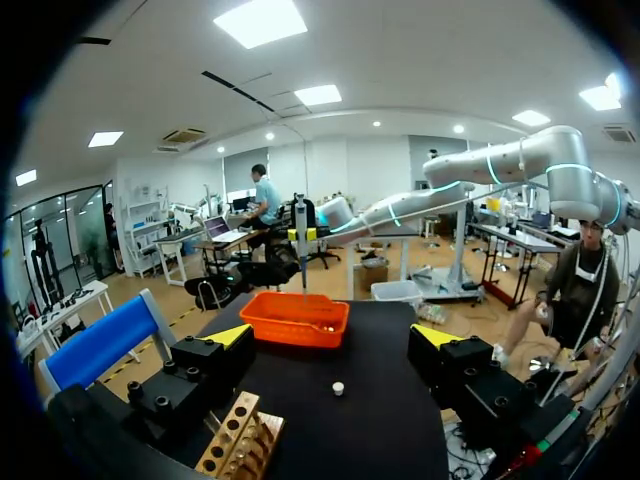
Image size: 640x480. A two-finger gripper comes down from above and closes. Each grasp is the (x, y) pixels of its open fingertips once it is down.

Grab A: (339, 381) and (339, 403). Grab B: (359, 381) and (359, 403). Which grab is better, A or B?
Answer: A

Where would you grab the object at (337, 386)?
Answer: [[328, 392], [348, 391]]

